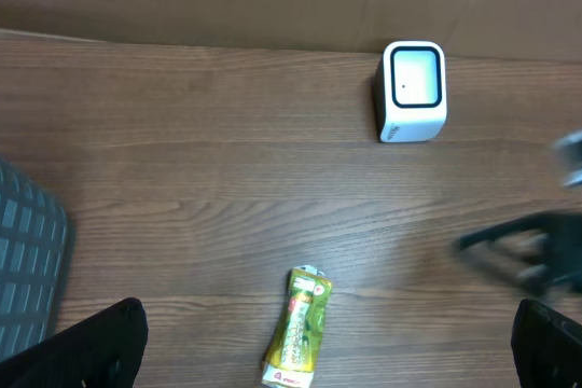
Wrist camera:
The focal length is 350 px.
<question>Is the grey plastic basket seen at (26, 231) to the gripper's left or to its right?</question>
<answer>left</answer>
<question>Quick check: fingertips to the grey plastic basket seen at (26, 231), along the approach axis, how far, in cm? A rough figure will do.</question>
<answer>21 centimeters</answer>
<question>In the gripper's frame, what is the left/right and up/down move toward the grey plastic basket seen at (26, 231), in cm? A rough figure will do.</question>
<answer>29 centimeters to the left, 10 centimeters down</answer>
